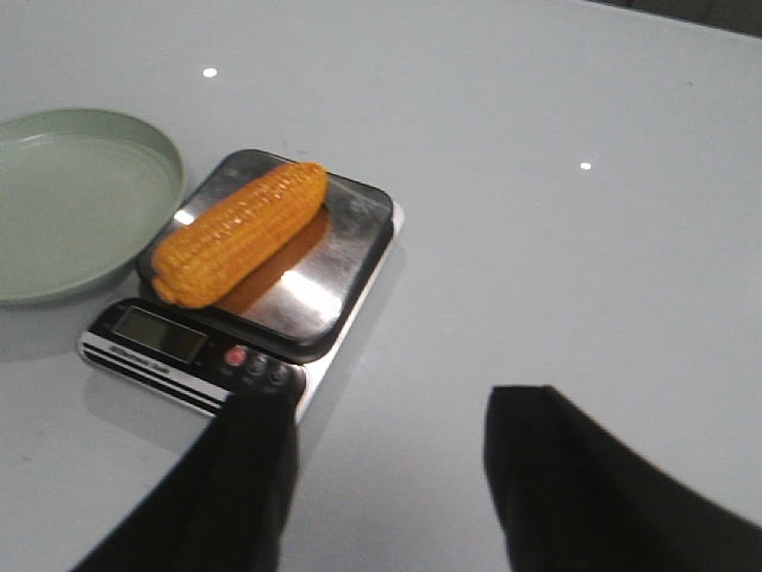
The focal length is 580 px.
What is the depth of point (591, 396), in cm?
37.2
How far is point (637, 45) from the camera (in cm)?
64.5
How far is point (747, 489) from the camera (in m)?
0.338
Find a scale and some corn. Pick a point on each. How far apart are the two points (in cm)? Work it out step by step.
Scale: pixel (270, 339), depth ≈ 35.6 cm
Corn: pixel (199, 262), depth ≈ 33.1 cm
Difference across the image ≈ 5.8 cm
Depth difference = 35.6 - 33.1 = 2.5 cm
Straight-line distance = √(difference across the image² + depth difference²) = √(5.8² + 2.5²) = 6.3 cm
